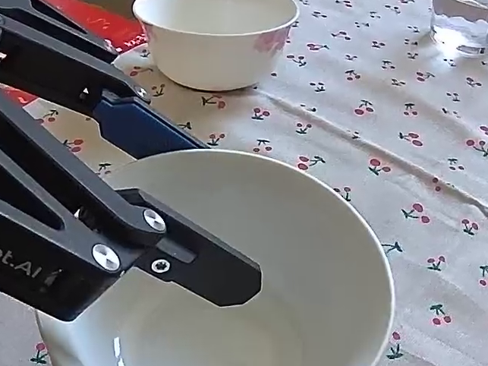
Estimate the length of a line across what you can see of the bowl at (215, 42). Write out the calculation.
Actual span ~ 8.9 cm
Opposite edges: (146, 34), (288, 34)
Span in the image = 288 - 146 = 142 px
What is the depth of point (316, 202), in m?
0.170
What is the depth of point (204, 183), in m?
0.177
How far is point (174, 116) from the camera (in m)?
0.355
